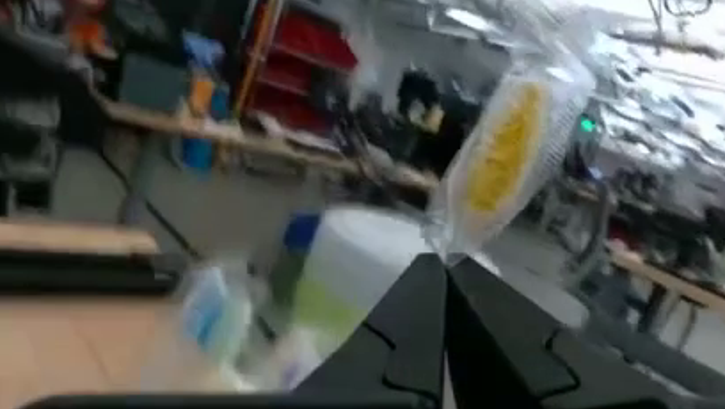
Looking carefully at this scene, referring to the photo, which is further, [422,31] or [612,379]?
[422,31]

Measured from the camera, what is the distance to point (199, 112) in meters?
2.35

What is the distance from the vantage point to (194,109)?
2339 millimetres

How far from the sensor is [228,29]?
14.792ft

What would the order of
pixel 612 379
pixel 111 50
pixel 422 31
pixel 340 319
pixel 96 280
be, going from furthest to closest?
pixel 422 31 → pixel 111 50 → pixel 96 280 → pixel 340 319 → pixel 612 379

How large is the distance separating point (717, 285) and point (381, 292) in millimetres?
2593

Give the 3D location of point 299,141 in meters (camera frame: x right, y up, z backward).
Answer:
(-0.294, 0.297, -2.696)

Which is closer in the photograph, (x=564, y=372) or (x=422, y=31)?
(x=564, y=372)

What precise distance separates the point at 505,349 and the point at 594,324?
284.9 centimetres

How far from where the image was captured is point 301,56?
189.87 inches

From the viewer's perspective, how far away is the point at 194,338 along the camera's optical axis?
9.61 inches

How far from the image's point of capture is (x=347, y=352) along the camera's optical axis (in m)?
0.07

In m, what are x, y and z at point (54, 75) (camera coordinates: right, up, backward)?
(-0.121, 0.051, -0.226)

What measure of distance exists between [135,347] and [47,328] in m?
0.07

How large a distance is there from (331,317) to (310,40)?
482.5 centimetres

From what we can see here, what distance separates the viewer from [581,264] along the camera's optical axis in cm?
329.8

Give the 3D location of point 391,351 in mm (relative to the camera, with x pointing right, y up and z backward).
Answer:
(3, -17, -67)

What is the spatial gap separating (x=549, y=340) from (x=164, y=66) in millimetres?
2224

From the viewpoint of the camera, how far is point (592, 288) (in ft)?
10.72

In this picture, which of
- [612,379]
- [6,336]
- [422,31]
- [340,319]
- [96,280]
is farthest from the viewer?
[422,31]

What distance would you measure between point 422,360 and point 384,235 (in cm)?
24.1

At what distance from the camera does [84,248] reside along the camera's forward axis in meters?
0.65
